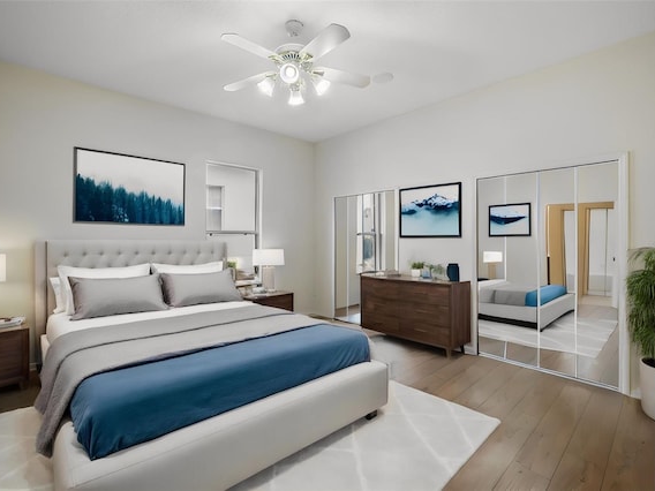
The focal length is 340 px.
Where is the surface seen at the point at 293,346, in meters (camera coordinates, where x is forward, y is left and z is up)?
(2.16, 0.22, -0.64)

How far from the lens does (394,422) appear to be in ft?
7.99

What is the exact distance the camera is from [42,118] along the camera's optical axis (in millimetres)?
3285

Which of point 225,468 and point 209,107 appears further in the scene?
point 209,107

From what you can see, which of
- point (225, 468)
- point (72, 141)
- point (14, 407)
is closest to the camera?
point (225, 468)

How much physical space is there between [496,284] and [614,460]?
6.42 feet

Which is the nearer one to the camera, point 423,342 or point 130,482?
point 130,482

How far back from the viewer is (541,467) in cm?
197

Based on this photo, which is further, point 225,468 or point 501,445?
point 501,445

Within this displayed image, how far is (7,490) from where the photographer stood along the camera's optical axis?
173 centimetres

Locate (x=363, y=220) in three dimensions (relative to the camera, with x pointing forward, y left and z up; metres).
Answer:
(5.12, -0.54, 0.37)

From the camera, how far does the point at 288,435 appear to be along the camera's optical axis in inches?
75.8

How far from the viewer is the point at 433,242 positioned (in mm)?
4318

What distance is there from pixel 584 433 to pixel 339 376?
1684 mm

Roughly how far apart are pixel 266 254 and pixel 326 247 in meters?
1.30

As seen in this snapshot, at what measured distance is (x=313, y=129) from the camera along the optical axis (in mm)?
5086

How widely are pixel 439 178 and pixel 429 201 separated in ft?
1.00

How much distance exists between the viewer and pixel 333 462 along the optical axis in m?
1.99

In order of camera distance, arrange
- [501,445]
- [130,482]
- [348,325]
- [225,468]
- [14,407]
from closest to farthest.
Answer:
[130,482] → [225,468] → [501,445] → [14,407] → [348,325]

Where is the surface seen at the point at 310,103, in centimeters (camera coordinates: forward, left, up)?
(410, 21, 173)

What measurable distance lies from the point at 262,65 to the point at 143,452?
124 inches

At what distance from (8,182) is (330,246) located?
391 centimetres

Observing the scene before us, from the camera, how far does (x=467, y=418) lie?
2.48 metres
